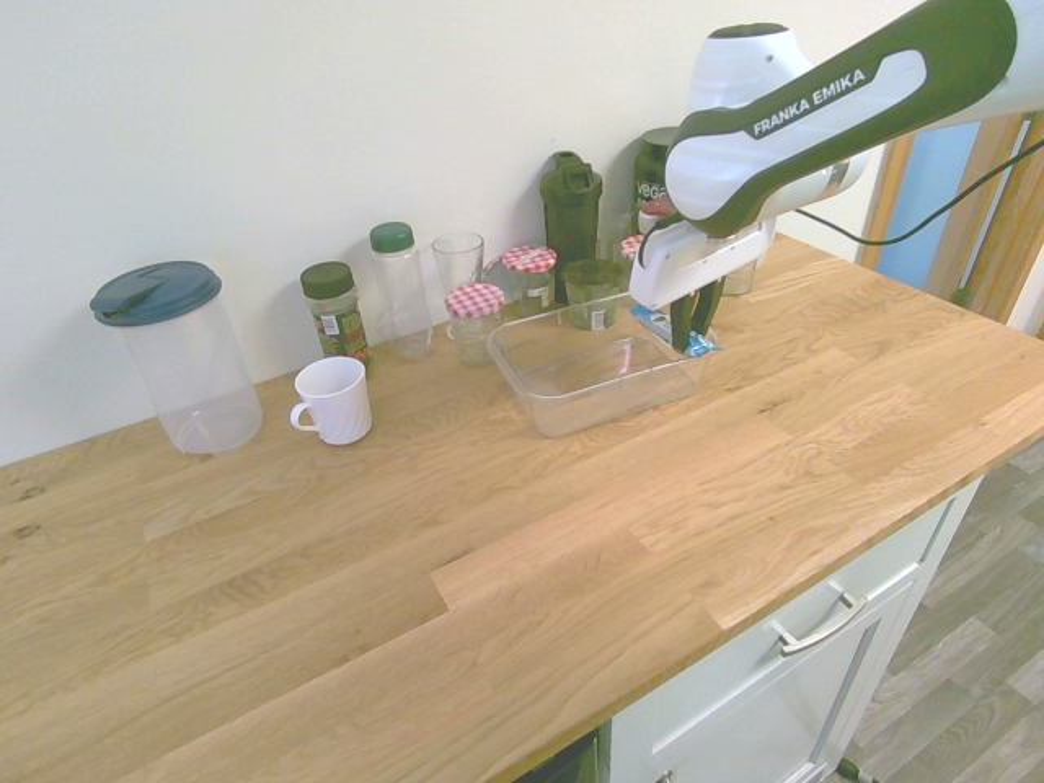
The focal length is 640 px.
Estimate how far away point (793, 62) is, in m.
0.53
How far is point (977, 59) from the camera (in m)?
0.34
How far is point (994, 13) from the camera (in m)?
0.33
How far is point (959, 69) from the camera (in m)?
0.34
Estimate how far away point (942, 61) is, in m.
0.35
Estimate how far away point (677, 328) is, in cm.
76.5
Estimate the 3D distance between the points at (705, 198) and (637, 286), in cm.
17.9
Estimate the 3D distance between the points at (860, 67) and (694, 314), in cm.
37.4
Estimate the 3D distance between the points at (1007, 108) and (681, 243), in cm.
30.2
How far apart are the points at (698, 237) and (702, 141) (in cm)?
17.4
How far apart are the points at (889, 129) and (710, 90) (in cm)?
22.0
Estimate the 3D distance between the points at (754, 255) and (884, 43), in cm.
37.4
